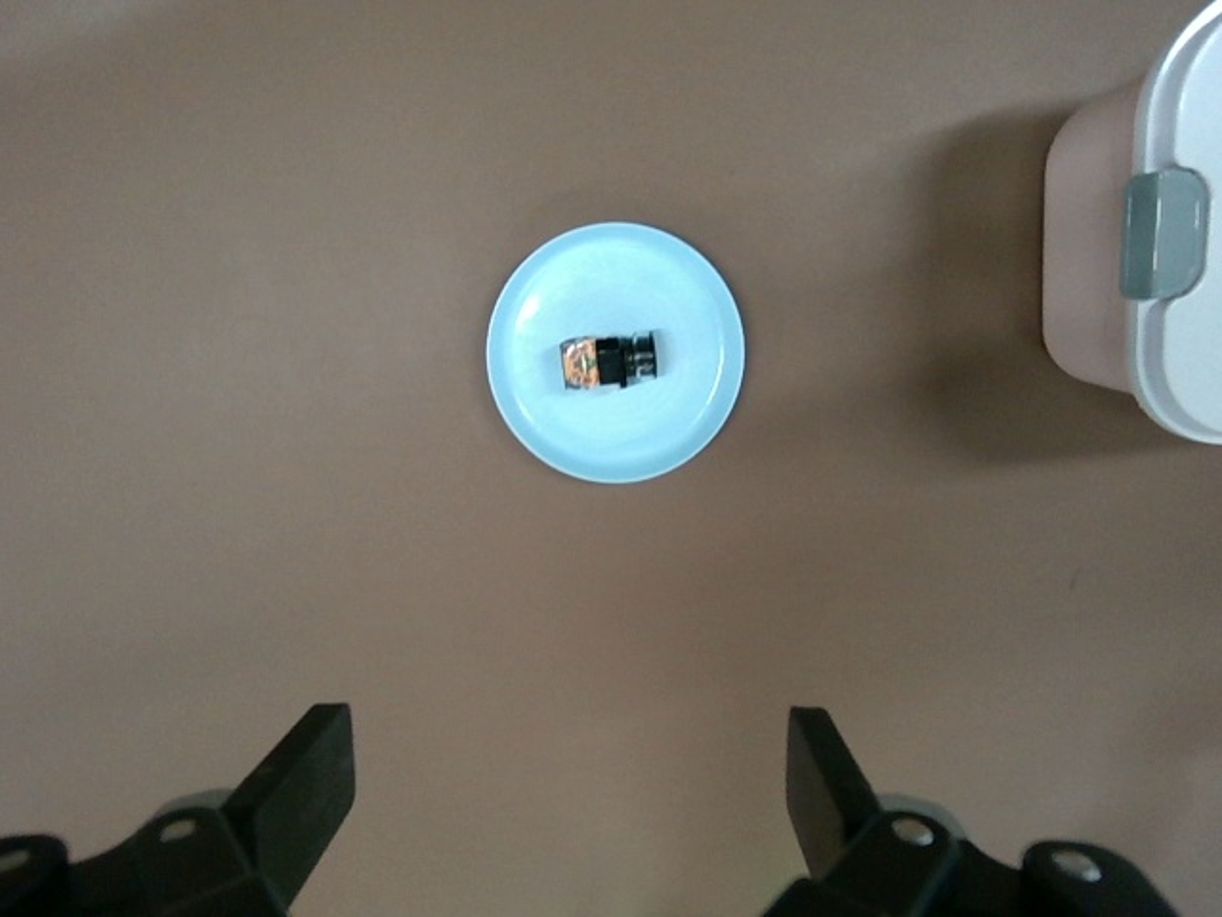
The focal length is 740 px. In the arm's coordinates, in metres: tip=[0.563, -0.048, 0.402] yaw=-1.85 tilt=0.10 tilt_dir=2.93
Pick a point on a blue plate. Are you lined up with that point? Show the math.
Blue plate: at (615, 432)
Where the gripper would land: (599, 450)
Error right in the picture ~ 0.012 m
Error up in the picture ~ 0.013 m
Picture right, in the arm's axes = (cos(yaw), sin(yaw)) = (cos(-1.85), sin(-1.85)) = (-0.276, -0.961)
Picture up, in the arm's axes = (-sin(yaw), cos(yaw)) = (0.961, -0.276)
Move = error right * picture right + error up * picture up = 0.012 * (-0.276, -0.961) + 0.013 * (0.961, -0.276) = (0.009, -0.015) m
Goal = tip + move = (0.563, -0.048) + (0.009, -0.015) = (0.572, -0.063) m
Distance to move = sqrt(0.009**2 + (-0.015)**2) = 0.017 m
Lined up (within 0.02 m)? 0.017 < 0.02, so yes
